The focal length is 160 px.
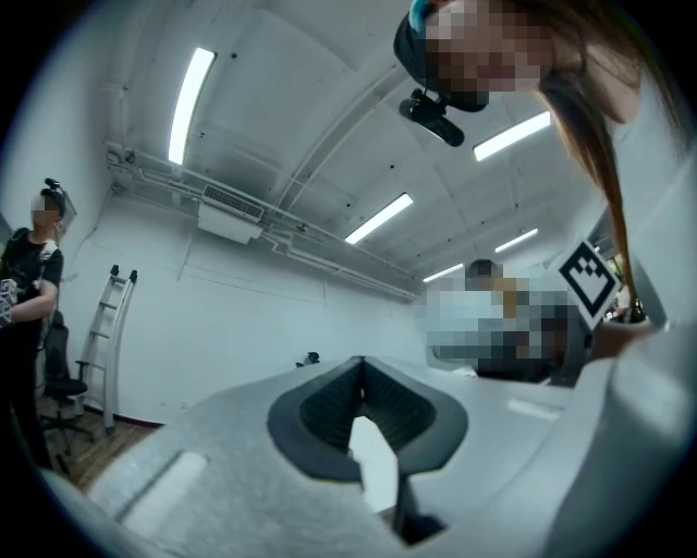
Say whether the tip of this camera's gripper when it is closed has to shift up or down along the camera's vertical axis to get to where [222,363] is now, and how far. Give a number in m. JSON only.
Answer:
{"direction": "down", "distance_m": 1.035}

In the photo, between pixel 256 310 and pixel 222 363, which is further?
pixel 256 310

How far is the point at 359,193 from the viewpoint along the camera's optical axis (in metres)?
2.518

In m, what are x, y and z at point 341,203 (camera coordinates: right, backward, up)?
(-0.221, -2.668, 1.257)

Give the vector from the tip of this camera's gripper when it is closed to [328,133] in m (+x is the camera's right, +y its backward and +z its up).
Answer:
(-0.292, -1.337, 1.617)

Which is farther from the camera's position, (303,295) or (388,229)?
(388,229)

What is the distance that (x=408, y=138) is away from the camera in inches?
67.84

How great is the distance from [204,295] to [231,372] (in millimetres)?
1053

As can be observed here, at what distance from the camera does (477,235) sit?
11.589 feet

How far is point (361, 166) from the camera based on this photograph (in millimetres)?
2080

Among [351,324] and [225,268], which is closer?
[225,268]

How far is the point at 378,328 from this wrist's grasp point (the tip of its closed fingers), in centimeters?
399.5

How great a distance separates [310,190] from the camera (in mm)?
2143

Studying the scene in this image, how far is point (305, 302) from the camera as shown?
9.270 feet

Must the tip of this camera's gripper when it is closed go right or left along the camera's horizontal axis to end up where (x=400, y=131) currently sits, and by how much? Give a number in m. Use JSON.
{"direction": "right", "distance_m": 0.570}

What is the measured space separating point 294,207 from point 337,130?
4.747 feet

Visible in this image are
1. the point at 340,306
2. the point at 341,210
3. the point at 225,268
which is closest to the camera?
the point at 225,268

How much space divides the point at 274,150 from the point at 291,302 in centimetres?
223.3

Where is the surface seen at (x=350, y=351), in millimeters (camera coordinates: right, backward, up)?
(-82, -3046, -1471)

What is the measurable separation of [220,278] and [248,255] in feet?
1.984

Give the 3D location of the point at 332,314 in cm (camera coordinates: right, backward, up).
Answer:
(-42.1, -313.8, -74.1)

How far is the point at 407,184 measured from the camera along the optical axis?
2.425 meters

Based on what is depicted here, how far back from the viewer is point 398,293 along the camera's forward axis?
4.749 m

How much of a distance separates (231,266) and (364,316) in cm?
282.5

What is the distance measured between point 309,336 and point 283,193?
7.361 feet

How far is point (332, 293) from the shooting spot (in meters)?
3.349

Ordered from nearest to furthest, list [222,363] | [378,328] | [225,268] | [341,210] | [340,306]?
1. [222,363]
2. [225,268]
3. [341,210]
4. [340,306]
5. [378,328]
